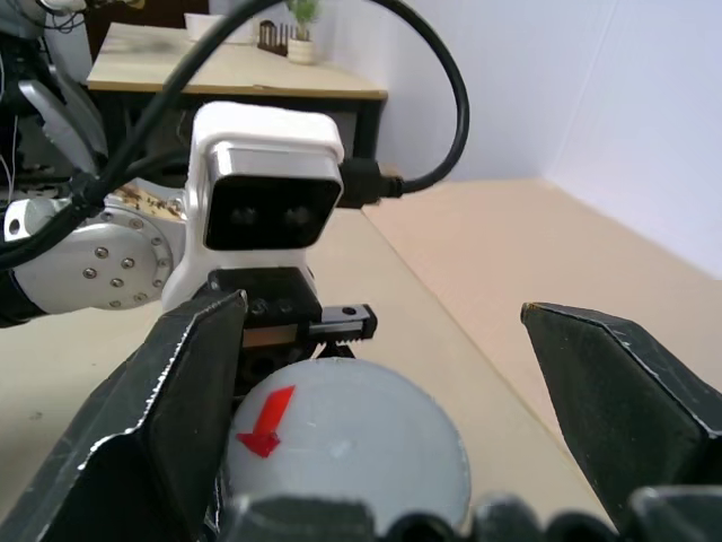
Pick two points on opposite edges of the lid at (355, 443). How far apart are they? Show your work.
True size ≈ 5.1 cm
Edge pixels: (234, 417), (468, 468)
Size in the image = √((468 - 234)² + (468 - 417)²) = 239 px
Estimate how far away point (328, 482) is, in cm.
8.0
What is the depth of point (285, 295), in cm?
15.5
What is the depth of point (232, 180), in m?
0.126
